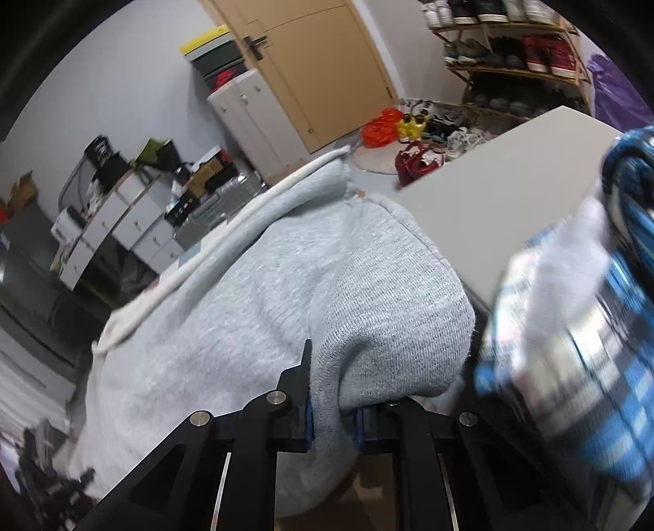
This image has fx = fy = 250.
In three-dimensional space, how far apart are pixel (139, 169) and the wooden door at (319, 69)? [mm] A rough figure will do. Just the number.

1292

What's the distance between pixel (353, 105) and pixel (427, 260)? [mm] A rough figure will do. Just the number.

1934

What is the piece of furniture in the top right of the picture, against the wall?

It is a shoe rack with several pairs of shoes on it.

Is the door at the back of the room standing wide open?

No, the door is closed.

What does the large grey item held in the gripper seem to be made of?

Soft knit fabric

